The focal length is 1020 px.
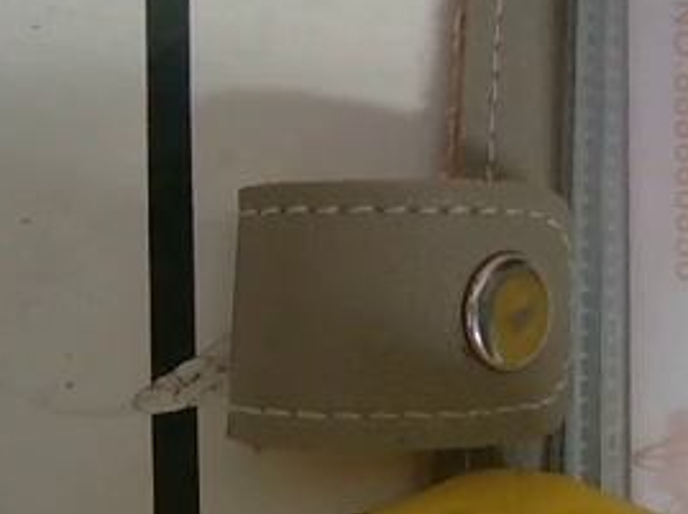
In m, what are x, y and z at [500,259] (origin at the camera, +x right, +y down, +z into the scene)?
(0.013, 0.000, 0.084)

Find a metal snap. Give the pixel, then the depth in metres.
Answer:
[502, 310], 0.084 metres

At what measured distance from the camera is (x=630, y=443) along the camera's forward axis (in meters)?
0.091

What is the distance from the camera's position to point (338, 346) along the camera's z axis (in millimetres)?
82

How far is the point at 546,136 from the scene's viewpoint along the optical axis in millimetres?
96

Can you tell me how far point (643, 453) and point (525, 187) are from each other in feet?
0.088

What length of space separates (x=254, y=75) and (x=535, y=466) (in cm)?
4.5

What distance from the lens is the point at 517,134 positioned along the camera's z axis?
0.315 ft

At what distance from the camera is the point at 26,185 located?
9.4 centimetres

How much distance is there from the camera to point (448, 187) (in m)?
0.084

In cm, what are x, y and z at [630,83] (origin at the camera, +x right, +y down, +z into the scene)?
(2.7, -1.6, 9.2)

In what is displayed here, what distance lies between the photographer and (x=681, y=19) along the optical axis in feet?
0.304

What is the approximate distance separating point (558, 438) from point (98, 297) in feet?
0.141

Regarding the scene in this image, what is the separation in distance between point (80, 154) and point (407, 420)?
0.125 ft

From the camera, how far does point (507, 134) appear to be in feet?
0.316
